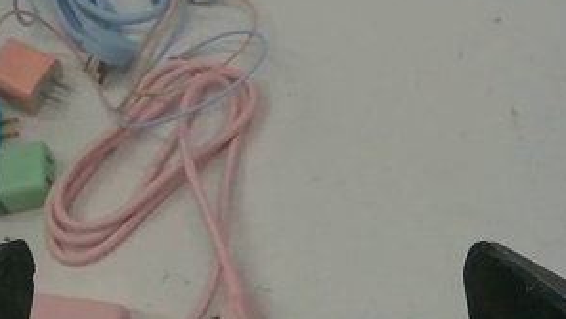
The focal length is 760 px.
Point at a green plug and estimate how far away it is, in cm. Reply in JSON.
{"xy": [20, 169], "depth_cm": 50.6}
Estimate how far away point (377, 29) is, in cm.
55.5
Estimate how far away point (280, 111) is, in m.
0.530
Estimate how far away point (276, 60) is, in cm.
55.4
